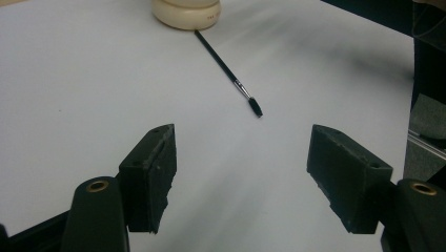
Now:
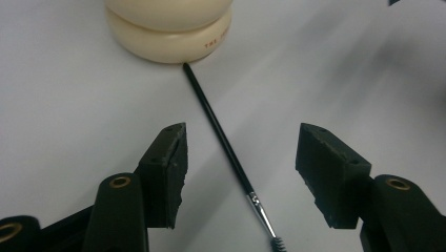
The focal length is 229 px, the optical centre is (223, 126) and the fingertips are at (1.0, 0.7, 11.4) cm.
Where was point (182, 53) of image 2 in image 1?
[195, 21]
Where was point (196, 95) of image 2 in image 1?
[209, 53]
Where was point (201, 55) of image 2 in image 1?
[206, 25]
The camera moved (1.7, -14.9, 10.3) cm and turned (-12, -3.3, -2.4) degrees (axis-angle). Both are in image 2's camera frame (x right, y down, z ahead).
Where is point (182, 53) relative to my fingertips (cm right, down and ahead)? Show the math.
Same point in image 1: (195, 21)
Lens distortion: small
Corrected for the turn = (195, 21) rotated by (12, 3.3, 2.4) degrees = (212, -44)
Shift in y = -44 - 53 = -97 px
Pixels from centre = -44 - 126 = -170 px
Depth = (focal length * move down - pixels from centre * move ahead) / shift = (229 * (-14.9) - (-170) * 10.3) / (-97) = (-3412.1 - (-1751)) / (-97) = -1661.1 / (-97) = 17.1 cm
Right of the camera = (x - centre x) * depth / focal length = (182 - 223) * 17.1 / 229 = -3.1 cm
Down from the camera = (y - centre y) * depth / focal length = (53 - 126) * 17.1 / 229 = -5.5 cm
Offset = (right, down, depth) - fingertips = (-3.1, -5.5, 17.1) - (1.0, 0.7, 11.4) = (-4.1, -6.2, 5.7) cm
Would closing now pinch that exact spot? no
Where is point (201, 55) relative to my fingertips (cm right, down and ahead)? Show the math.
Same point in image 1: (206, 25)
Lens distortion: small
Corrected for the turn = (206, 25) rotated by (12, 3.3, 2.4) degrees = (224, -39)
Shift in y = -39 - 55 = -94 px
Pixels from centre = -39 - 126 = -165 px
Depth = (focal length * move down - pixels from centre * move ahead) / shift = (229 * (-14.9) - (-165) * 10.3) / (-94) = (-3412.1 - (-1699.5)) / (-94) = -1712.6 / (-94) = 18.2 cm
Right of the camera = (x - centre x) * depth / focal length = (201 - 223) * 18.2 / 229 = -1.7 cm
Down from the camera = (y - centre y) * depth / focal length = (55 - 126) * 18.2 / 229 = -5.6 cm
Offset = (right, down, depth) - fingertips = (-1.7, -5.6, 18.2) - (1.0, 0.7, 11.4) = (-2.7, -6.3, 6.8) cm
Would closing now pinch that exact spot? no
